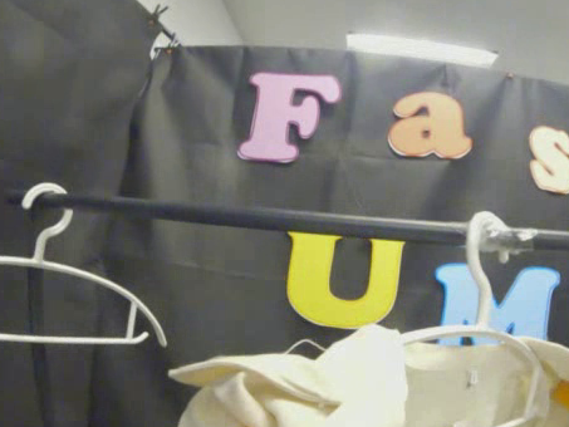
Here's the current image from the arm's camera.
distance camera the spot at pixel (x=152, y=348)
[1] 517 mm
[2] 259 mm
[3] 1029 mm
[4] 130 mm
3
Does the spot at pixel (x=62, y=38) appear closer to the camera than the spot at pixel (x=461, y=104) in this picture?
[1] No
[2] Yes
2
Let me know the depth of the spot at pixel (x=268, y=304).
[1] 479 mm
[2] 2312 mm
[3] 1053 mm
3
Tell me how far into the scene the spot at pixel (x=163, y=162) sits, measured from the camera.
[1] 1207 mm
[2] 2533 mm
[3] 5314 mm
1
